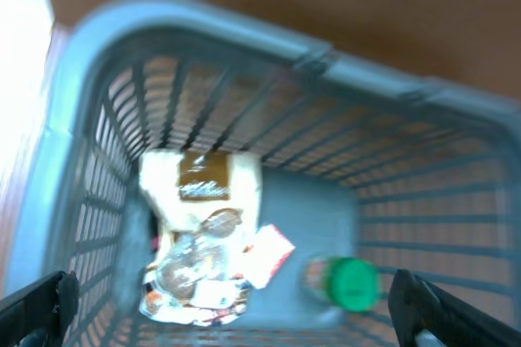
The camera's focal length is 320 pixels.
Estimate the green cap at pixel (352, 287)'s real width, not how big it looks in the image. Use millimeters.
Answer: 72 millimeters
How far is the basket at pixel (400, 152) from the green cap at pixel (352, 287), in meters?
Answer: 0.179 meters
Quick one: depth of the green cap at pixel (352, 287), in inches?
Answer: 15.9 inches
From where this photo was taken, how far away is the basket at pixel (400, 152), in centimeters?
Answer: 36.6 centimeters
